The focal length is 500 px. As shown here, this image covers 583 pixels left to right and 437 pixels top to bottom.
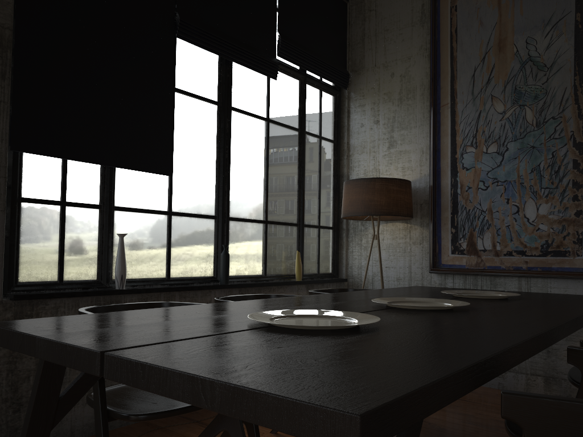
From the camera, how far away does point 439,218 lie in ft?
17.4

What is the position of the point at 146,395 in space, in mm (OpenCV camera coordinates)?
(-694, 768, 2406)

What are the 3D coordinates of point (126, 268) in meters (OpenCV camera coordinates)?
(-1.25, 0.25, 3.83)

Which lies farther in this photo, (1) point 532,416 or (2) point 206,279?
(2) point 206,279

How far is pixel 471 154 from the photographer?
5.11 m

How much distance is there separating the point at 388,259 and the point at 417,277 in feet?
1.32

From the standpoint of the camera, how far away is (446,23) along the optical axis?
5335mm

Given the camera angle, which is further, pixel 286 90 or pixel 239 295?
pixel 286 90

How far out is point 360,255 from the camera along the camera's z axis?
234 inches

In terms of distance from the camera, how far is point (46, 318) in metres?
2.02

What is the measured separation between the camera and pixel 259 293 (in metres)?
4.83

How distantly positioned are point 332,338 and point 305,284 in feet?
12.4

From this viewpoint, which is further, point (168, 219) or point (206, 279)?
point (206, 279)

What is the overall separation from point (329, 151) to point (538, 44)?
2375mm

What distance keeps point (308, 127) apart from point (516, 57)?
219 centimetres

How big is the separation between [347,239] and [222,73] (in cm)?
248

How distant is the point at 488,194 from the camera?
16.4 ft

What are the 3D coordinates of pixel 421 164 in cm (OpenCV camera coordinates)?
(141, -77, 551)

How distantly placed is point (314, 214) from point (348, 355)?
14.4 ft

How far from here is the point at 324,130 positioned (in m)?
5.89

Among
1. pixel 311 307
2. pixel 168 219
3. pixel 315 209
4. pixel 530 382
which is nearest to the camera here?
pixel 311 307

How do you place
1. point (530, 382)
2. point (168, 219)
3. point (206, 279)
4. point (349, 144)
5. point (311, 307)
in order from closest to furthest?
point (311, 307), point (168, 219), point (206, 279), point (530, 382), point (349, 144)

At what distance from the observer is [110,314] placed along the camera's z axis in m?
2.18
